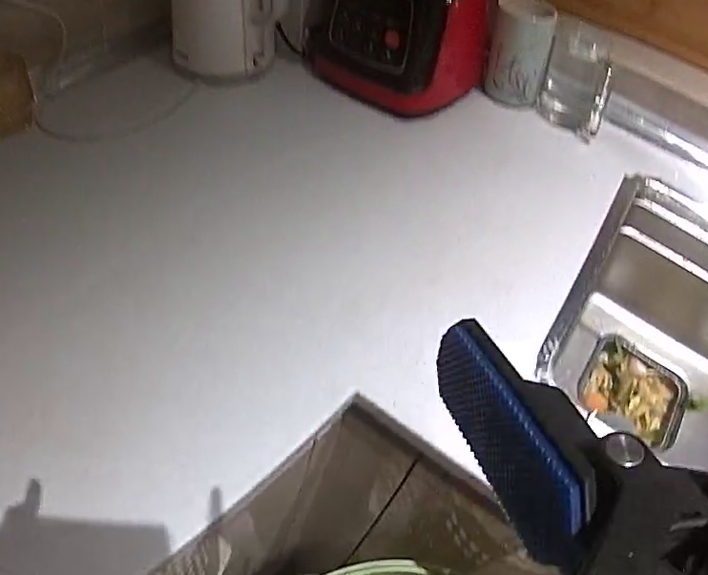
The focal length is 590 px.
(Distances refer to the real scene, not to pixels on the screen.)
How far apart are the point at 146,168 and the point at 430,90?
356 mm

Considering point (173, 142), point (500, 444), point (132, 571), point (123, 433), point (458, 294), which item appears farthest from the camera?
point (173, 142)

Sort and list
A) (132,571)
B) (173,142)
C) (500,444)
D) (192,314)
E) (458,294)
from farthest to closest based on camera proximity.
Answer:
(173,142)
(458,294)
(192,314)
(132,571)
(500,444)

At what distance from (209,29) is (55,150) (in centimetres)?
25.1

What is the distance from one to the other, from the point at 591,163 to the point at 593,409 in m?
0.310

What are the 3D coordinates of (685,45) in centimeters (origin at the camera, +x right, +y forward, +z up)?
(53.7, 75.1, 32.4)

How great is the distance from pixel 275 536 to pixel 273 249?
0.321m

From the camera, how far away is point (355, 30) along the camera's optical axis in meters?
0.686

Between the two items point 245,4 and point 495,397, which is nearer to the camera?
point 495,397

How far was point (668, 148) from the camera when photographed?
740 millimetres

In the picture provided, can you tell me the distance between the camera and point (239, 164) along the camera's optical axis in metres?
0.626

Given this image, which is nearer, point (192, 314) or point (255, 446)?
point (255, 446)

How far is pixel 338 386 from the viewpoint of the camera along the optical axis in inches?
18.12

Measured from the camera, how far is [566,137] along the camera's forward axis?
2.424 ft

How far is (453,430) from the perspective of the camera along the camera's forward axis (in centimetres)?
44.6

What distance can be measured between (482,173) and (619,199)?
183 mm

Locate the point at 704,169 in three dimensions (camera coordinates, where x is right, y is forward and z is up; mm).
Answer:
(513, 724, 132)

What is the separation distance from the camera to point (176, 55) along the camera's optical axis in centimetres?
73.1

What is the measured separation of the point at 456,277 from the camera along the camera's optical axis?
55.3cm

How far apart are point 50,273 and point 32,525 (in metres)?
0.244

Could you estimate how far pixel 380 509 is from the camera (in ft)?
1.903

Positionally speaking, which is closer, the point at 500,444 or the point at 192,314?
the point at 500,444

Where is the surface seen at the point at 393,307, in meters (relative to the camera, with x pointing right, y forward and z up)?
(0.035, 0.519, -0.018)
